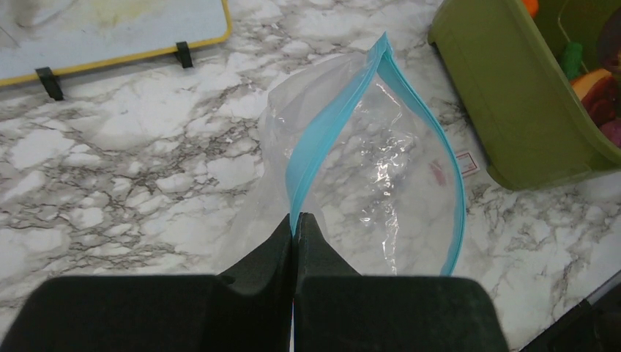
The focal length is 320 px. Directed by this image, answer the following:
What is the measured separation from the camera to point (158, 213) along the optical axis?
1.156 ft

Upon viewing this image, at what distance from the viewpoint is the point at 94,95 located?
1.233 ft

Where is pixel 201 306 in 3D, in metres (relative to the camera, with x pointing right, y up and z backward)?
(-0.011, -0.013, -0.032)

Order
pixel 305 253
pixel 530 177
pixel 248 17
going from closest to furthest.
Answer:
pixel 305 253
pixel 530 177
pixel 248 17

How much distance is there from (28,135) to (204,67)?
211 millimetres

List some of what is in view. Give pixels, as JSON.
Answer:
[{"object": "clear zip-top bag", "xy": [381, 169]}]

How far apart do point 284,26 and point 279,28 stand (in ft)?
0.033

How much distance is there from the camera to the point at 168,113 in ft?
1.286

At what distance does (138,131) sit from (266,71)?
186mm

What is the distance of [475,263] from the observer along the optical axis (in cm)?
43.6

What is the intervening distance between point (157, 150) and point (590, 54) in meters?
0.701

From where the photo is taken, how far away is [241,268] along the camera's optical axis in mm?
83

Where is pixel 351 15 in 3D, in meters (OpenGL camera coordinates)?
(0.063, 0.274, -0.527)

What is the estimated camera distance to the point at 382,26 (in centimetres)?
53.8

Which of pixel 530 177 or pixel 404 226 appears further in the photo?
pixel 530 177

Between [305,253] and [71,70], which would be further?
[71,70]

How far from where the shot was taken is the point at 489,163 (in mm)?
500

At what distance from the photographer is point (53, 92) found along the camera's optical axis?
13.49 inches
